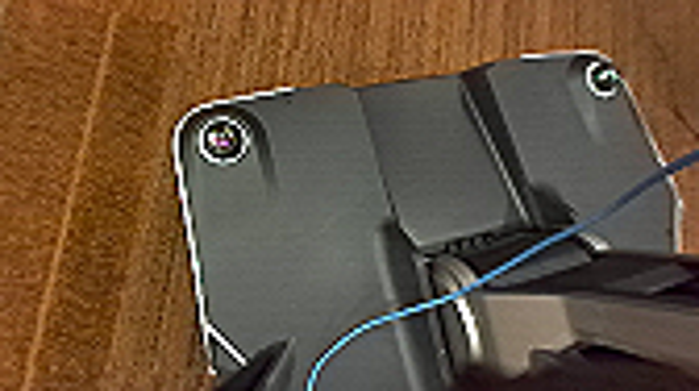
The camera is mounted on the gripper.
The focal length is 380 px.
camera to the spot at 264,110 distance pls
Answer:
446 millimetres
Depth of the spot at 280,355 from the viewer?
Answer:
111 millimetres
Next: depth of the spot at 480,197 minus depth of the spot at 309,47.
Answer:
-252 millimetres
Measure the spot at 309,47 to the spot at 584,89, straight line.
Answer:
487 millimetres
